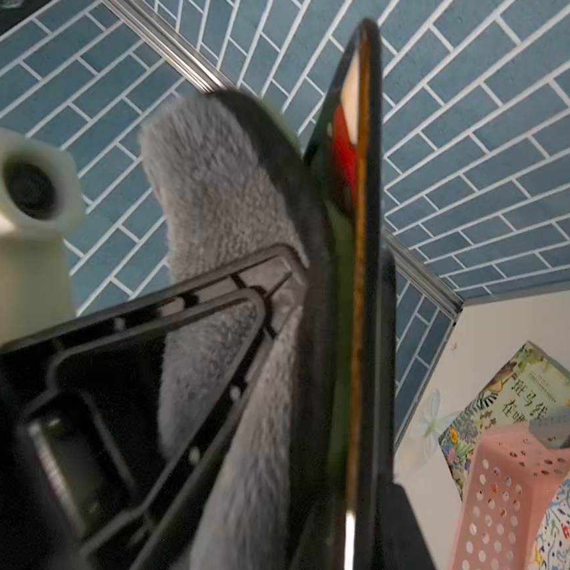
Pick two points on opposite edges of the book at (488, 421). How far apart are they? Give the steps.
True size ≈ 19.6 cm
Edge pixels: (443, 453), (562, 371)
Size in pixels = √((562 − 443)² + (453 − 371)²) = 145 px
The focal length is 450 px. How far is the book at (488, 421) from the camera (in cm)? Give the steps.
Distance from the camera = focal length × true size / size in pixels = 450 × 19.6 / 145 = 60.8 cm
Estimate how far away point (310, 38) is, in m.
0.58
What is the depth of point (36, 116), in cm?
63.3
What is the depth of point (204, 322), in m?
0.11
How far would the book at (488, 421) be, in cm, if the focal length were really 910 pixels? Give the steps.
Distance from the camera = focal length × true size / size in pixels = 910 × 19.6 / 145 = 123.0 cm
